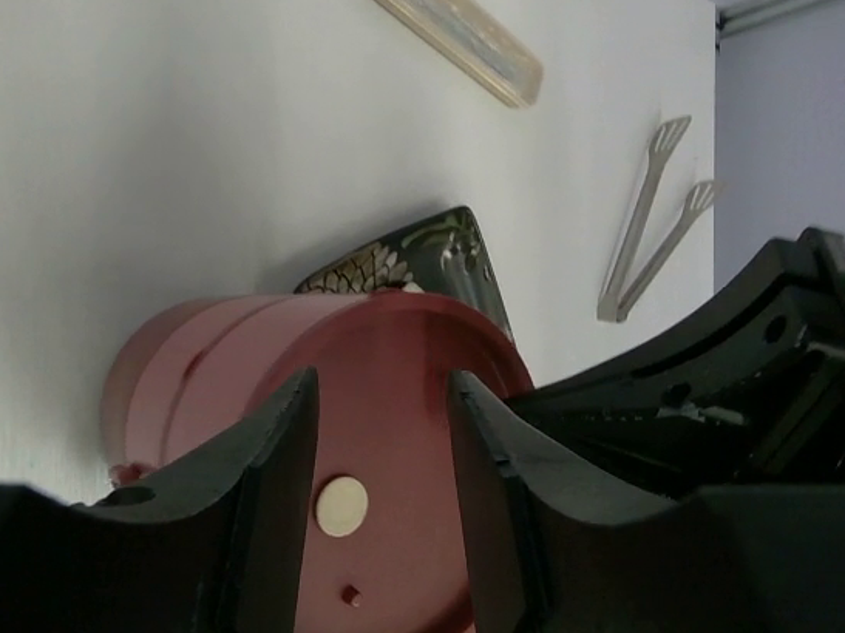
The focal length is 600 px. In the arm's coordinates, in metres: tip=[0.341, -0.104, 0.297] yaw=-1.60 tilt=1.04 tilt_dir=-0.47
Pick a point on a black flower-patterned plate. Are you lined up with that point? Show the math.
Black flower-patterned plate: at (434, 253)
Spot straight below the gripper: (245, 361)
Error right in the image ≈ 0.233 m
Error up in the image ≈ 0.073 m
Image right, in the arm's axes = (cos(yaw), sin(yaw)) = (cos(-1.60), sin(-1.60)) = (-0.029, -1.000)
Image up, in the arm's axes = (-sin(yaw), cos(yaw)) = (1.000, -0.029)
Move = error right × image right + error up × image up = 0.233 × (-0.029, -1.000) + 0.073 × (1.000, -0.029) = (0.066, -0.235) m
Target = tip + move = (0.341, -0.104) + (0.066, -0.235) = (0.407, -0.339) m
Length of the move = √(0.066² + (-0.235)²) = 0.244 m
Lined up (within 0.02 m)? 0.244 ≥ 0.02, so no
